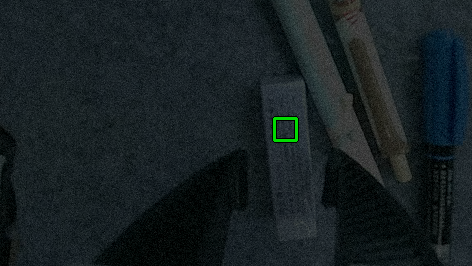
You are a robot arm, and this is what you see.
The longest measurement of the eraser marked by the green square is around 6.0 cm.
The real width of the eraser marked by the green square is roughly 1.5 cm.
